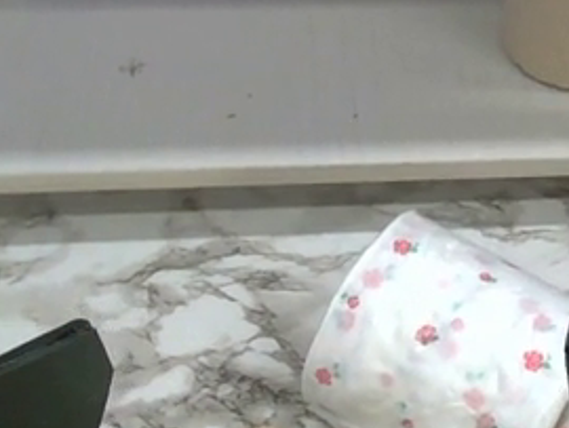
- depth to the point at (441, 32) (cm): 55.3
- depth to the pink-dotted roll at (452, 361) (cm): 36.0
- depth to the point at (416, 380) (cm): 36.6
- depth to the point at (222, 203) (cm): 54.6
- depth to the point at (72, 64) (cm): 54.1
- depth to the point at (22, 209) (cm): 54.9
